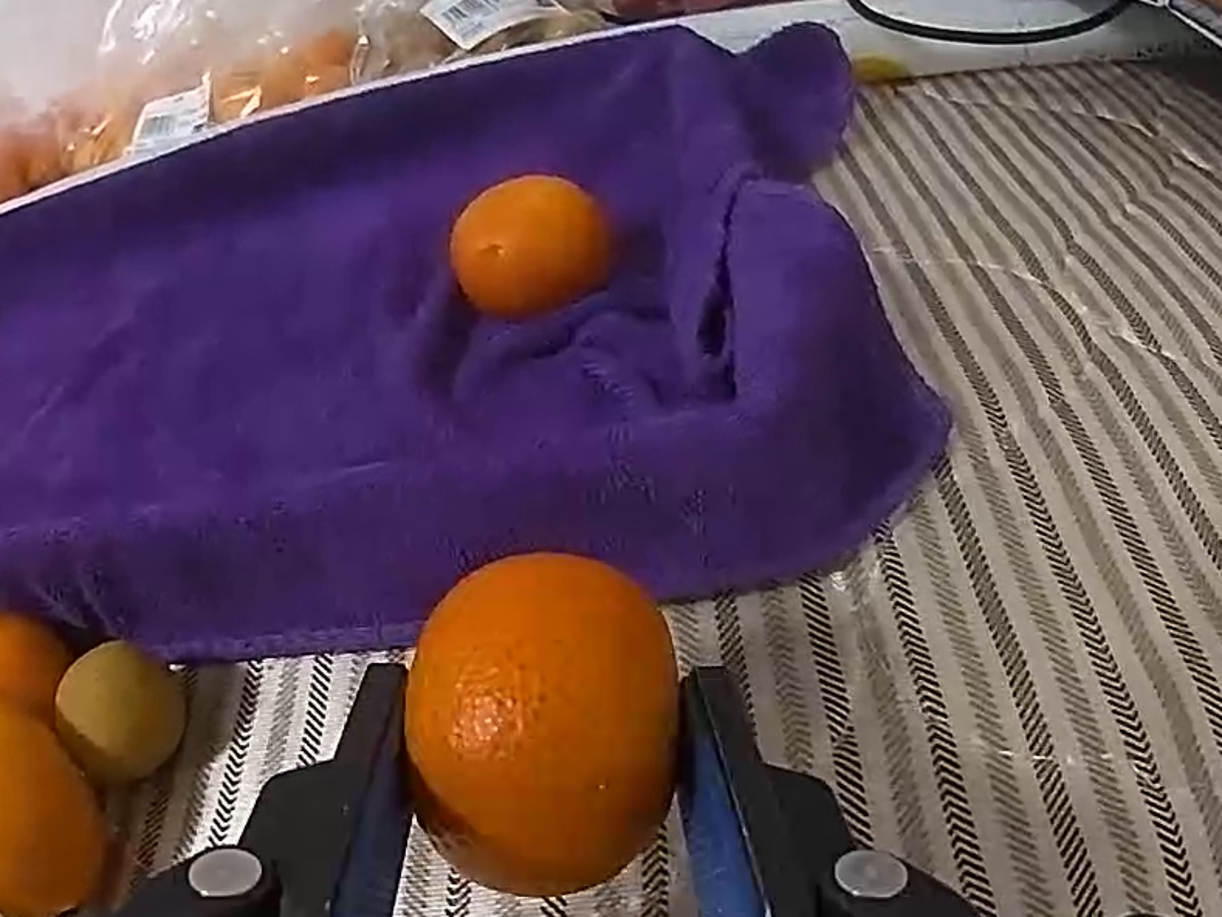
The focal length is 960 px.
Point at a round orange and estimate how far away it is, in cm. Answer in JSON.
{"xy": [541, 680], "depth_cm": 10.2}
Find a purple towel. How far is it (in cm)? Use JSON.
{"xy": [214, 408], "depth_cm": 25.2}
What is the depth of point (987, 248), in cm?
23.0
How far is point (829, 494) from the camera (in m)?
0.16
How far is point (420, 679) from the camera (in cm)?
10.8
